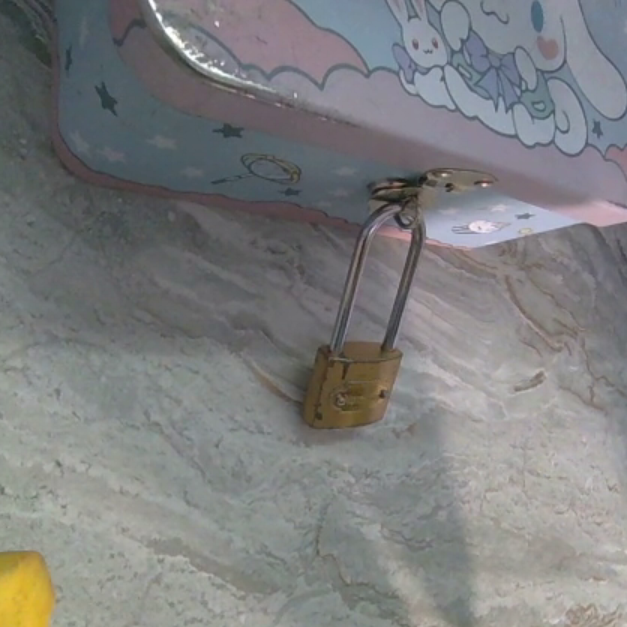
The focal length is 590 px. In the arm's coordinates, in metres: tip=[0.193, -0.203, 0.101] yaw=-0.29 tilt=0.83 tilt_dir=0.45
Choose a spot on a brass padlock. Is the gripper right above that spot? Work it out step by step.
Brass padlock: at (354, 374)
Spot straight below the gripper: (142, 507)
Error right in the image ≈ 0.058 m
Error up in the image ≈ 0.038 m
Image right, in the arm's axes = (cos(yaw), sin(yaw)) = (cos(-0.29), sin(-0.29)) = (0.958, -0.286)
Image up, in the arm's axes = (-sin(yaw), cos(yaw)) = (0.286, 0.958)
Move = error right × image right + error up × image up = 0.058 × (0.958, -0.286) + 0.038 × (0.286, 0.958) = (0.066, 0.020) m
Target = tip + move = (0.193, -0.203) + (0.066, 0.020) = (0.259, -0.183) m
Distance to move = √(0.066² + 0.020²) = 0.069 m
Lined up (within 0.02 m)? 0.069 ≥ 0.02, so no
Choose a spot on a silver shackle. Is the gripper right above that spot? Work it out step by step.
Silver shackle: at (405, 210)
Spot straight below the gripper: (142, 507)
Error right in the image ≈ 0.056 m
Error up in the image ≈ 0.082 m
Image right, in the arm's axes = (cos(yaw), sin(yaw)) = (cos(-0.29), sin(-0.29)) = (0.958, -0.286)
Image up, in the arm's axes = (-sin(yaw), cos(yaw)) = (0.286, 0.958)
Move = error right × image right + error up × image up = 0.056 × (0.958, -0.286) + 0.082 × (0.286, 0.958) = (0.077, 0.063) m
Target = tip + move = (0.193, -0.203) + (0.077, 0.063) = (0.270, -0.140) m
Distance to move = √(0.077² + 0.063²) = 0.099 m
Lined up (within 0.02 m)? 0.099 ≥ 0.02, so no
